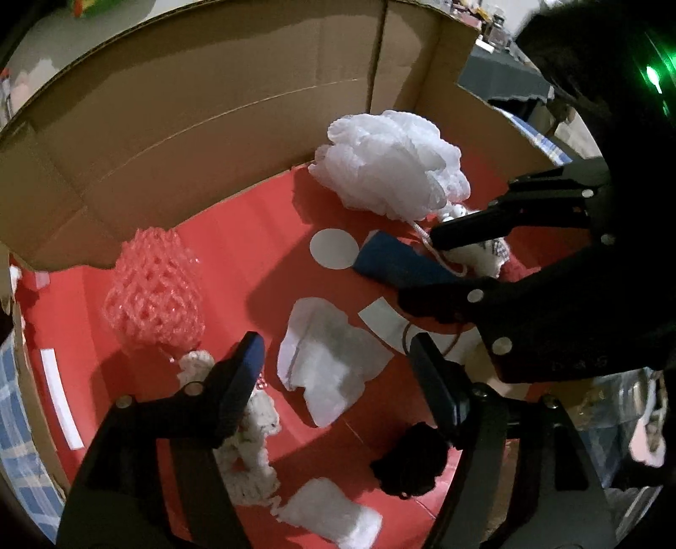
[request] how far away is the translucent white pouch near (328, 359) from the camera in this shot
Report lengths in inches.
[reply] 4.8 in
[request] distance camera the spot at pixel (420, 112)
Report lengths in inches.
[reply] 8.2 in
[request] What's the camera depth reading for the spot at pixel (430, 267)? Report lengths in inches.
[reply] 5.3 in
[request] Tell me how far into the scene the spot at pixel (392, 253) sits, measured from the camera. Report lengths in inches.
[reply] 5.6 in
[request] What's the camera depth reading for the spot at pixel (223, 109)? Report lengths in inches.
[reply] 5.1 in
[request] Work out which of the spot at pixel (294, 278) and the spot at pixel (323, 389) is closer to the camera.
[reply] the spot at pixel (323, 389)
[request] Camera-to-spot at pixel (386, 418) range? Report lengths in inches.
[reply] 4.7 in
